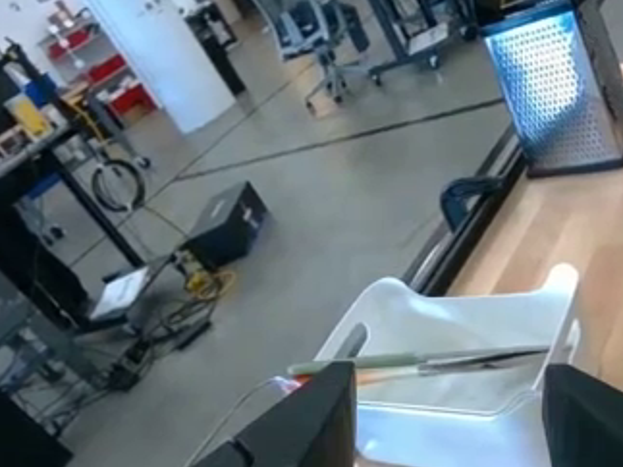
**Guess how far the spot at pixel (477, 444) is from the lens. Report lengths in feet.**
1.2 feet

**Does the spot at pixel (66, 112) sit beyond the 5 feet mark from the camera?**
yes

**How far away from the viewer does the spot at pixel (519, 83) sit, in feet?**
2.2 feet

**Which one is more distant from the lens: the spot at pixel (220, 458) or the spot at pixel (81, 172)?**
the spot at pixel (81, 172)

